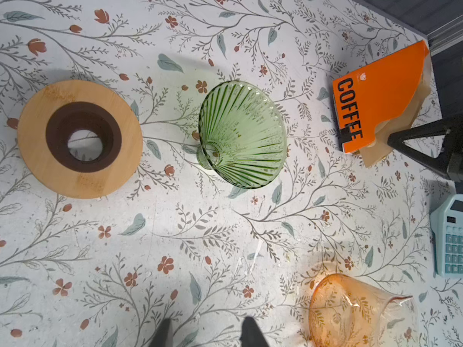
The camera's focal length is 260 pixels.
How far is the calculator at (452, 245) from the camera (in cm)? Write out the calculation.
Actual span ≈ 14.6 cm
Edge pixels: (448, 278), (459, 194)
Span in pixels = sqrt((459 - 448)^2 + (278 - 194)^2) = 85 px
Depth = focal length * actual span / span in pixels = 260 * 14.6 / 85 = 44.7 cm
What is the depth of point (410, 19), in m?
0.611
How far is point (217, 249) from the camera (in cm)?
29.5
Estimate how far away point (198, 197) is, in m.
0.294
